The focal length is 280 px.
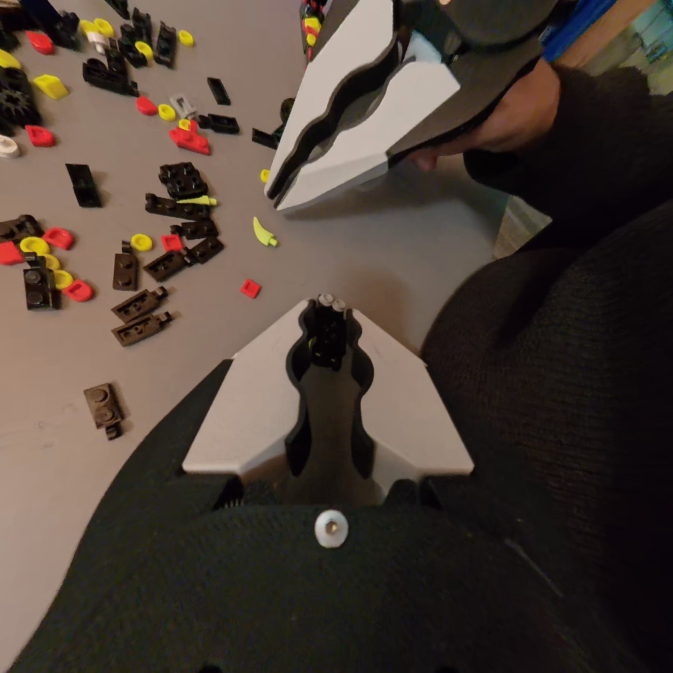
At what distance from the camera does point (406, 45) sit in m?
0.15

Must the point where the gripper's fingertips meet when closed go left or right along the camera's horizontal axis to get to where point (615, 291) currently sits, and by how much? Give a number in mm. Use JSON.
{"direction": "right", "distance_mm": 164}

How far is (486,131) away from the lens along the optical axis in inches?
6.81

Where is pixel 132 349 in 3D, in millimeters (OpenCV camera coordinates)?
(-88, 6, 122)

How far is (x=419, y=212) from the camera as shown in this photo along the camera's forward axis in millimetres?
243

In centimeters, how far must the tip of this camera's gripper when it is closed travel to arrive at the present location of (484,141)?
14.8

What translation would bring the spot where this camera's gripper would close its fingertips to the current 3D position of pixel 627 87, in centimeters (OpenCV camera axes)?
(20.0, -15.7, 4.2)

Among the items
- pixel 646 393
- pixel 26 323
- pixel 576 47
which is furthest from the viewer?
pixel 576 47

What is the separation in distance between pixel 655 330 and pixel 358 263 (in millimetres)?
162

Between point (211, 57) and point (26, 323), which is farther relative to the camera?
point (211, 57)

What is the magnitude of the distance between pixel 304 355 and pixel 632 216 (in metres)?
0.31

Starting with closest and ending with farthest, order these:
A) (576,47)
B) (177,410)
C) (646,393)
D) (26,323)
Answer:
(177,410), (26,323), (646,393), (576,47)

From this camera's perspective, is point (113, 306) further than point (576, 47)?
No

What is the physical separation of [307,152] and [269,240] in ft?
0.17

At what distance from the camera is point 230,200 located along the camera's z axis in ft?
0.53

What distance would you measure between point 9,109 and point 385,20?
6.51 inches

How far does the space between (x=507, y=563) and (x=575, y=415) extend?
141 millimetres

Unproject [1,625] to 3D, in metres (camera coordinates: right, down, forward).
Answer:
(-0.104, 0.090, 0.088)

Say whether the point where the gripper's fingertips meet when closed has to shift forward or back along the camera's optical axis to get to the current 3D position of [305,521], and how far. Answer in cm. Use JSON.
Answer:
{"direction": "back", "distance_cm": 10.2}

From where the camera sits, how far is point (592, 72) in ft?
9.00

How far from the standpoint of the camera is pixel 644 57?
112.50 inches

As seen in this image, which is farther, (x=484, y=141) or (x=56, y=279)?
(x=484, y=141)

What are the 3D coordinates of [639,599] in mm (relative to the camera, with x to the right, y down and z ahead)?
(120, 104, 112)

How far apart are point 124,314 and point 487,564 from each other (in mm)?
146

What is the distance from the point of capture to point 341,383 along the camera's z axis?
0.544ft

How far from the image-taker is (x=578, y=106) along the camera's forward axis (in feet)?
0.64

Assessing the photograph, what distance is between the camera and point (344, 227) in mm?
198
